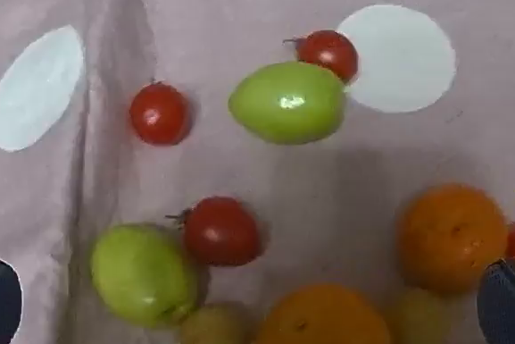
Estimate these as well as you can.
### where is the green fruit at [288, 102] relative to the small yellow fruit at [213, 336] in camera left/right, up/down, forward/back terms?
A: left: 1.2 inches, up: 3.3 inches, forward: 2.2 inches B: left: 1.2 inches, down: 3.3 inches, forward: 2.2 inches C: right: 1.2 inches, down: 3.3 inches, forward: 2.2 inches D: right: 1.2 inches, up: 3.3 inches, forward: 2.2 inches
D

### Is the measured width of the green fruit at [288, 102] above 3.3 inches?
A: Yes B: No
B

